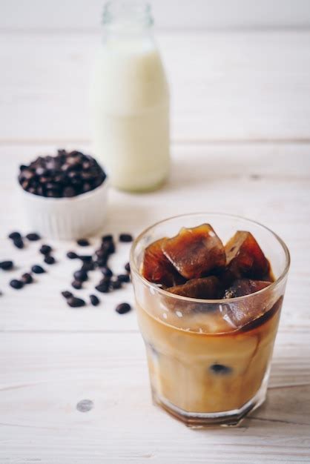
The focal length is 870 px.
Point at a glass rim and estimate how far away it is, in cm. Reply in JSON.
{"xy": [205, 300], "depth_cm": 42.8}
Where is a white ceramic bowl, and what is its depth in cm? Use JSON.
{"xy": [67, 213], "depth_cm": 66.2}
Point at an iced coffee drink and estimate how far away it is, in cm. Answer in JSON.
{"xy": [208, 313], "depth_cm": 43.5}
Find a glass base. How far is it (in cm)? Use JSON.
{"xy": [211, 416], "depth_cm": 48.3}
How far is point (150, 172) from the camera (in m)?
0.735
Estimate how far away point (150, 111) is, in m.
0.701
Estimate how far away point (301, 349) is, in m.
0.533
